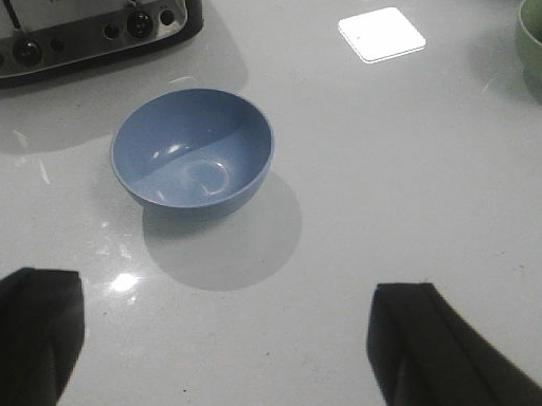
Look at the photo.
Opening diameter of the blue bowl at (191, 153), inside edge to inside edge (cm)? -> 12.9 cm
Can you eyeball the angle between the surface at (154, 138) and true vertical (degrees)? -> 25°
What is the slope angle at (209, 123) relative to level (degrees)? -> 60°
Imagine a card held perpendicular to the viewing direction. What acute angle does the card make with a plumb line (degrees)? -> 53°
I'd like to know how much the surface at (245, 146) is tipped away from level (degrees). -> 58°
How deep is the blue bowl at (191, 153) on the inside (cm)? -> 5.3 cm
